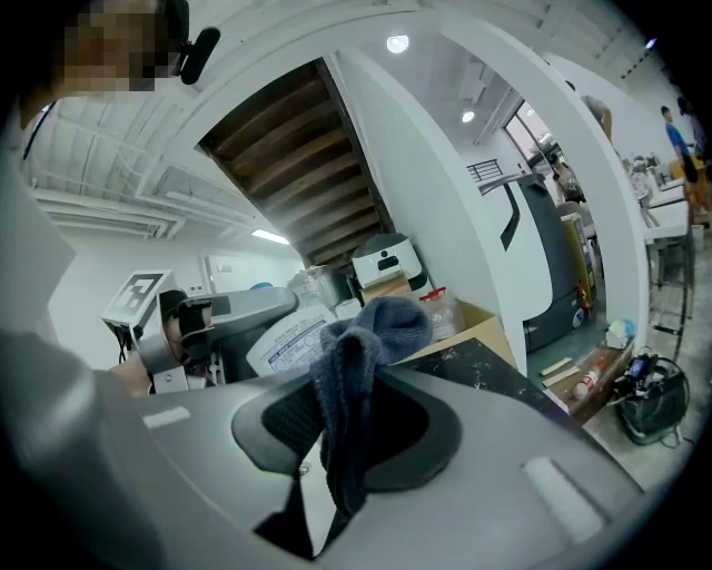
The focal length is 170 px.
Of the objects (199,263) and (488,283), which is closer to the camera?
(488,283)

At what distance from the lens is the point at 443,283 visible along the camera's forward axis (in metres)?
1.112

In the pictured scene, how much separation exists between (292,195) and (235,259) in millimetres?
1787

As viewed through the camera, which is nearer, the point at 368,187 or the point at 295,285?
the point at 295,285

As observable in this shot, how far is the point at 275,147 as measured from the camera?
4.048ft

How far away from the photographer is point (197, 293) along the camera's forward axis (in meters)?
1.777

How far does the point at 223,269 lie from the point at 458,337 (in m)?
3.034

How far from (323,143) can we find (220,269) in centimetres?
231.8

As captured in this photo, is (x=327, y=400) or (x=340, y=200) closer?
(x=327, y=400)

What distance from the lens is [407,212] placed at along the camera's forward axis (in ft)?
4.328

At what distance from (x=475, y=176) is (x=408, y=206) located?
23.560ft

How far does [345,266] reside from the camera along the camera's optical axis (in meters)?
2.547

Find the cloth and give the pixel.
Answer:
[356, 373]

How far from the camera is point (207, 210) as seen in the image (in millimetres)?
1636

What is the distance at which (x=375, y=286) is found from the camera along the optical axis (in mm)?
1081

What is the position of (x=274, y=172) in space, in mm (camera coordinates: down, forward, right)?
(-1074, 1419, -785)

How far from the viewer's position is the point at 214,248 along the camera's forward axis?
222.0cm

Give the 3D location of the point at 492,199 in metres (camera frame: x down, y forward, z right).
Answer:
(-0.436, 0.711, 0.762)
